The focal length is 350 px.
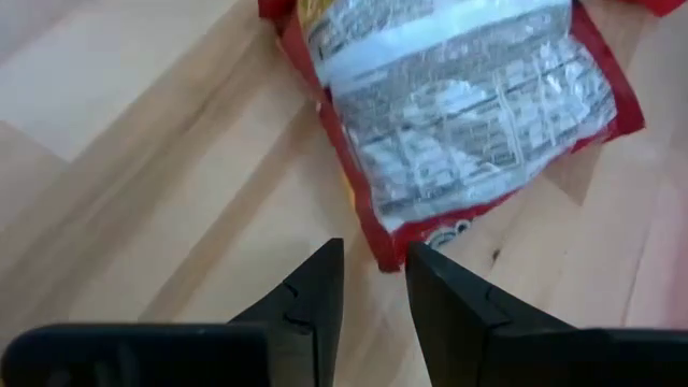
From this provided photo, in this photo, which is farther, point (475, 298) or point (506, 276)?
point (506, 276)

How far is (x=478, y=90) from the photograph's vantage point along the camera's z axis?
10.9cm

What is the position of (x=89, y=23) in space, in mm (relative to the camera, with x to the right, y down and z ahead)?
(-84, -57, 115)

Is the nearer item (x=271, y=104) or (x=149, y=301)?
(x=149, y=301)

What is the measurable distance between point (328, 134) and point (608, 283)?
0.153 meters

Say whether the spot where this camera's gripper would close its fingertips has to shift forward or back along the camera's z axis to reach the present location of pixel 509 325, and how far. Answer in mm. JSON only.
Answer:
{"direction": "back", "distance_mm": 51}

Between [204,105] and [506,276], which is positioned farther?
[506,276]

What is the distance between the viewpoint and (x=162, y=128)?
0.115 metres

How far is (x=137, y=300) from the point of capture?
103mm

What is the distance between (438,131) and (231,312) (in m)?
0.086

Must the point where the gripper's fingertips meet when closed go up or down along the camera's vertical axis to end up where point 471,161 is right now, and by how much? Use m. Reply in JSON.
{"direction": "up", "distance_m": 0.029}

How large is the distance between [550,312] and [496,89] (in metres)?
0.103

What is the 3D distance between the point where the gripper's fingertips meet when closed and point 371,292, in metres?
0.025

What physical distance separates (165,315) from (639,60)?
0.281 meters

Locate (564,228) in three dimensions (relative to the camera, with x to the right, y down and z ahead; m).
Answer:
(0.104, 0.016, 0.164)

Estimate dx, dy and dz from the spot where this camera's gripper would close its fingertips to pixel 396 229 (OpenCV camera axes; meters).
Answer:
(0.006, -0.007, 0.004)

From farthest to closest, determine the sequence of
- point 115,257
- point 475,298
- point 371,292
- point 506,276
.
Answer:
point 506,276
point 371,292
point 115,257
point 475,298

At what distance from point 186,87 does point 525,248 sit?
0.151m

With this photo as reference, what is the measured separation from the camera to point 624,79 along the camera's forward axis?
6.07 inches

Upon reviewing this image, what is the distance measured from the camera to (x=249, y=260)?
116mm

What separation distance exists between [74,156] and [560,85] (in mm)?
160

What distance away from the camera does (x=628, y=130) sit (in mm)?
159

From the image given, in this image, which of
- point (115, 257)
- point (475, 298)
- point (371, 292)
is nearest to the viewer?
point (475, 298)

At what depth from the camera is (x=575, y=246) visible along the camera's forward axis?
0.538 ft

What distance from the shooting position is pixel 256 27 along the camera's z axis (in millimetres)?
134

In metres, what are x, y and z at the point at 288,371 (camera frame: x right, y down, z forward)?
(-0.006, 0.020, 0.040)

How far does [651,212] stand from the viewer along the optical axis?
0.613 feet
